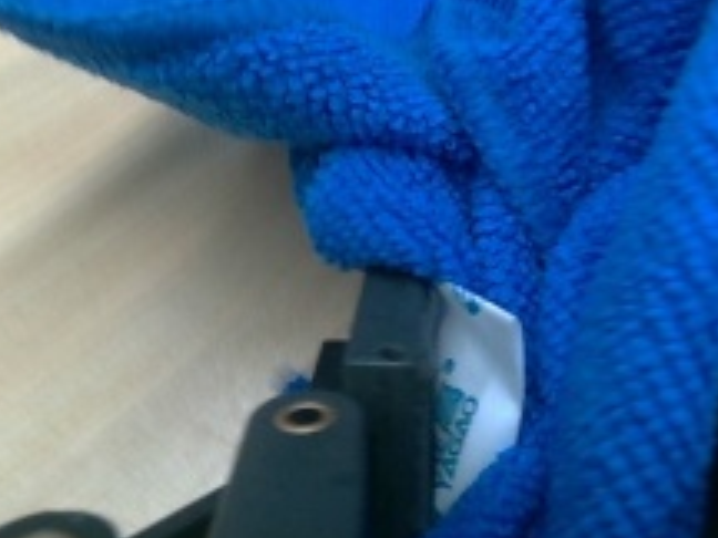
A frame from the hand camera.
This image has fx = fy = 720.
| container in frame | no |
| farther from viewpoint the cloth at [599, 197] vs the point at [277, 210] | the point at [277, 210] |
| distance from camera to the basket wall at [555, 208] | not in frame |
